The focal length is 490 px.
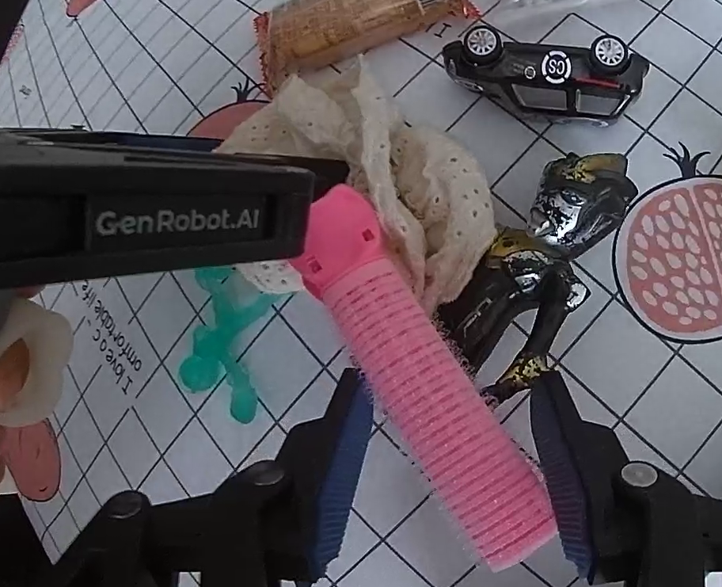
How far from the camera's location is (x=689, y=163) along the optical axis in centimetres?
16.0

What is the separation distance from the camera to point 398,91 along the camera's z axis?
0.211 m

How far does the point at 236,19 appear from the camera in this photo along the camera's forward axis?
259 millimetres

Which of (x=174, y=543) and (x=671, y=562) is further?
(x=174, y=543)

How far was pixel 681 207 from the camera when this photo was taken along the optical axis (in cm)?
16.1

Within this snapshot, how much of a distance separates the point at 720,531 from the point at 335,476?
2.83 inches

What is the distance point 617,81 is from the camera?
0.510ft

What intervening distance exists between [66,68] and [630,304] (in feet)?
1.346

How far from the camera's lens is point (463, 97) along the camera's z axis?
0.659ft

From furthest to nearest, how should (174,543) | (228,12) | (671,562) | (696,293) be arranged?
(228,12)
(696,293)
(174,543)
(671,562)

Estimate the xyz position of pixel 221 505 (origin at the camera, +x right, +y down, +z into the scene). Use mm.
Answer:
(-25, 37, 76)

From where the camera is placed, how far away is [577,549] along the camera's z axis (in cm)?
7.2

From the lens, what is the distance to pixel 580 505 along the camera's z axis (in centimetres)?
7.5

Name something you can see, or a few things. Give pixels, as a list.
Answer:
- pink ribbed plastic hair roller (430, 386)

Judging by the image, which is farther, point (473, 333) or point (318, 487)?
point (473, 333)

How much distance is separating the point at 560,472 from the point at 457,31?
0.207 m

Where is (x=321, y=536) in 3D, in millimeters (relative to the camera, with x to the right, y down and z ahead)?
(-8, 42, 76)
